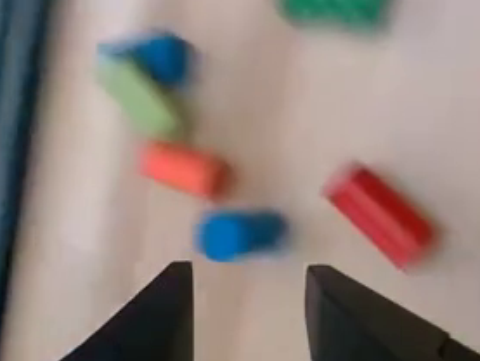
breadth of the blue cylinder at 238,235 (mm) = 25
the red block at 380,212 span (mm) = 62
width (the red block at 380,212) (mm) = 28
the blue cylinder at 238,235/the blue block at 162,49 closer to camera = blue cylinder
